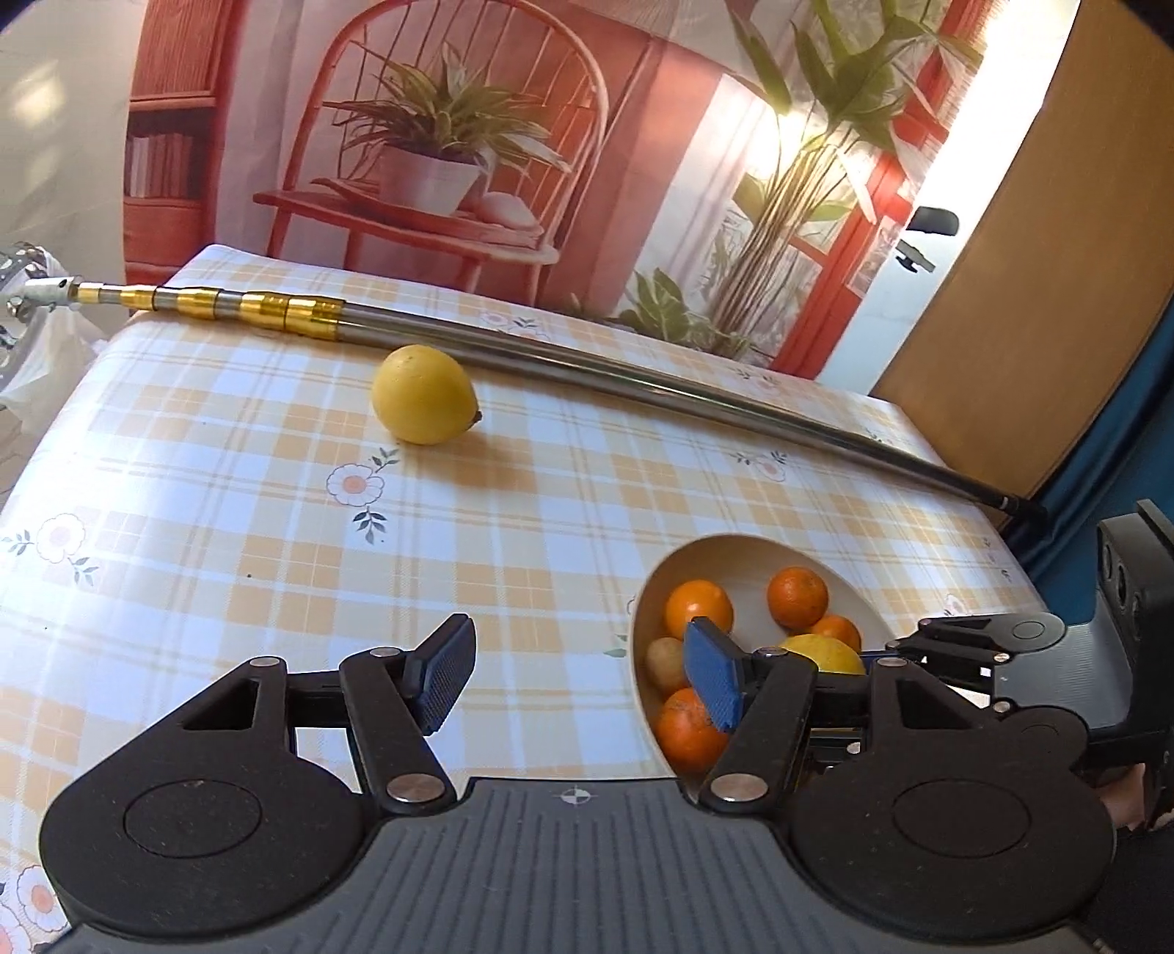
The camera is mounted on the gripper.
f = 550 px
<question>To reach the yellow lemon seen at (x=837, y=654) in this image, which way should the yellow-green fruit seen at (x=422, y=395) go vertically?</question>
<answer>down</answer>
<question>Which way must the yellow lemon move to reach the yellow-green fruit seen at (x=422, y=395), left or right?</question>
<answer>left</answer>
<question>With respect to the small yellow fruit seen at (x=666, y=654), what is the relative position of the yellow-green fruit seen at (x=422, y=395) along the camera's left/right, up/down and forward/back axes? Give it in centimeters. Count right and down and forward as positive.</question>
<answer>-12.4, -12.5, +4.8</answer>
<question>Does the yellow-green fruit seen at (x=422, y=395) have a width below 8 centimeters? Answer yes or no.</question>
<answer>yes</answer>
